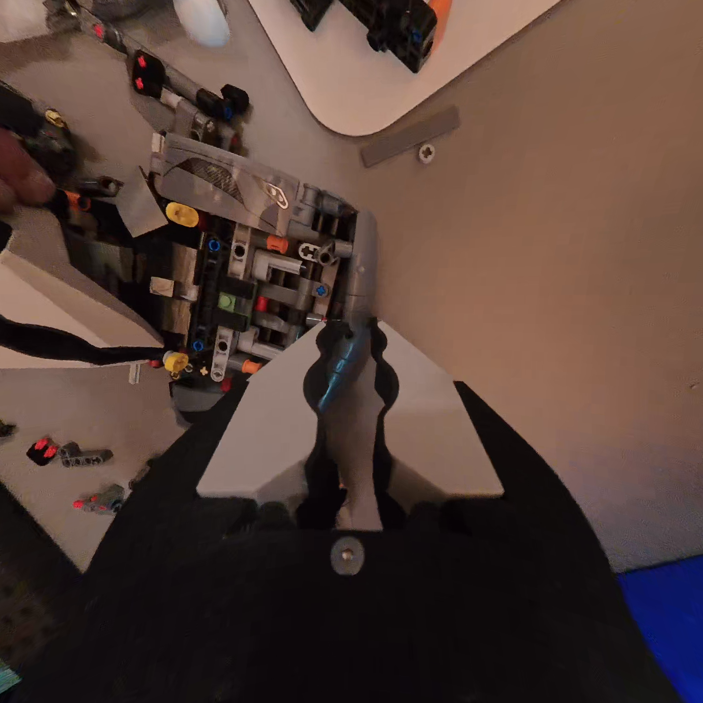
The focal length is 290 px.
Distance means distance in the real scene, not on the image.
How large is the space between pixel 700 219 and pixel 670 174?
2.7 centimetres

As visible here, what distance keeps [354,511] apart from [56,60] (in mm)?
305

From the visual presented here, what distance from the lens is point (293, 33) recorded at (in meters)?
0.14

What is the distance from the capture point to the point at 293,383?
0.304 ft

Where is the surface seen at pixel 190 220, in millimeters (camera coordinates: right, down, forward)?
(-67, -55, 123)

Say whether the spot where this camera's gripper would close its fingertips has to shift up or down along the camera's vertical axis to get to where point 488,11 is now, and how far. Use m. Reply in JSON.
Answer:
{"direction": "up", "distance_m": 0.135}

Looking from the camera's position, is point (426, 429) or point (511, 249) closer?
point (426, 429)

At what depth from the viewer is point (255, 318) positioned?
0.15 metres

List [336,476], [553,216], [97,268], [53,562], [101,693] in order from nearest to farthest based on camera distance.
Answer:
[101,693] < [97,268] < [553,216] < [336,476] < [53,562]

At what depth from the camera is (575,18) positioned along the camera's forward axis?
0.426 ft

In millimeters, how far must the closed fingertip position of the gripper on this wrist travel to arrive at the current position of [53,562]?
295

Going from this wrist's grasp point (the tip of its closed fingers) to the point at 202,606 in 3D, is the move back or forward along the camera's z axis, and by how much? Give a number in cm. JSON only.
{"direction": "back", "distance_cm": 10.9}

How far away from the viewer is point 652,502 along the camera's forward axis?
17.4 centimetres

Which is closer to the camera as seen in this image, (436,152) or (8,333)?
(8,333)

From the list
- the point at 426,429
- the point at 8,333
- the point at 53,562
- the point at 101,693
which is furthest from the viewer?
the point at 53,562

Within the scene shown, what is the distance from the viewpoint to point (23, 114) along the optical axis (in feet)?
0.49

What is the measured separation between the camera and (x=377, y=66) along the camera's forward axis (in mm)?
139

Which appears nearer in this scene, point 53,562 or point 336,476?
point 336,476

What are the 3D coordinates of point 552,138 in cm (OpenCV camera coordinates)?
(9.6, -10.2, 14.1)

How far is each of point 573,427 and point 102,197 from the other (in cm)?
26.8

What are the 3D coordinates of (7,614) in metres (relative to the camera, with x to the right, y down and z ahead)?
(-0.256, 0.196, 0.219)

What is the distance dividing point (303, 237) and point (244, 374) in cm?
7.5

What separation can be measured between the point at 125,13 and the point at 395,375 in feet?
0.70

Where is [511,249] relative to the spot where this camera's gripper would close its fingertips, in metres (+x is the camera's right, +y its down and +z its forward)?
(0.082, -0.038, 0.001)

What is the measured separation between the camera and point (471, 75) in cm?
13.8

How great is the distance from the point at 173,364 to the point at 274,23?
0.547 ft

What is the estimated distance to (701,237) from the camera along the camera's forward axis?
0.470 ft
